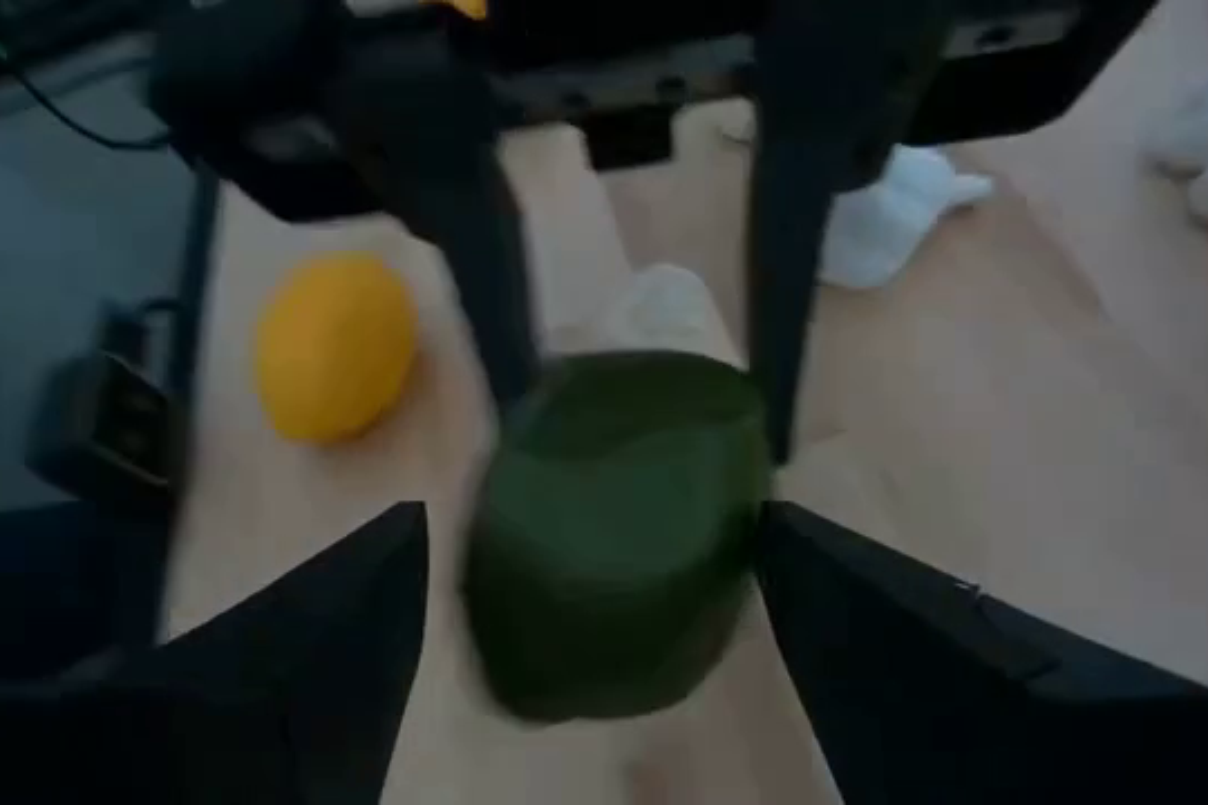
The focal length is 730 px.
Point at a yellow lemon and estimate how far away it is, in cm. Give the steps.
Position in the image: (338, 316)
Opposite edges: (335, 253), (335, 439)
Span in the image = 439 - 253 = 186 px
True span: about 6.8 cm
Depth = focal length * true span / span in the image = 730 * 6.8 / 186 = 26.7 cm
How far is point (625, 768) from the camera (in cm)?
19.3
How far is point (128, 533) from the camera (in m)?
0.283
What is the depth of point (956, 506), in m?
0.207
